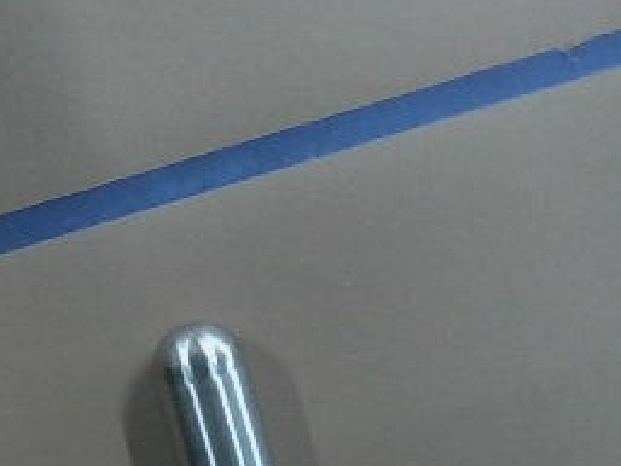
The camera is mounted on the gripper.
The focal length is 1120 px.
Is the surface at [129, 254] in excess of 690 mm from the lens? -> No
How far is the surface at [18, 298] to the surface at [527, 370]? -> 140 mm
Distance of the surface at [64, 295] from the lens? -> 292 mm
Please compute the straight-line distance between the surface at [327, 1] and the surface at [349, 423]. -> 114 mm
